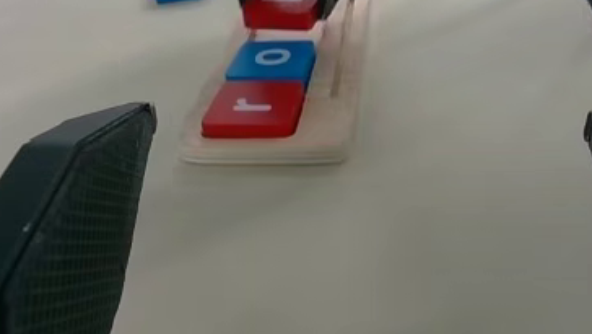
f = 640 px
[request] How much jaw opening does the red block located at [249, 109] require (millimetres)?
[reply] Roughly 37 mm
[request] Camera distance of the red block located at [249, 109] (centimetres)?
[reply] Roughly 25.0 cm
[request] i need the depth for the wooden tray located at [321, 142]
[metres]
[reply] Roughly 0.230 m
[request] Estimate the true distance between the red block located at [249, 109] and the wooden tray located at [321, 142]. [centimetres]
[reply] Roughly 3.6 cm
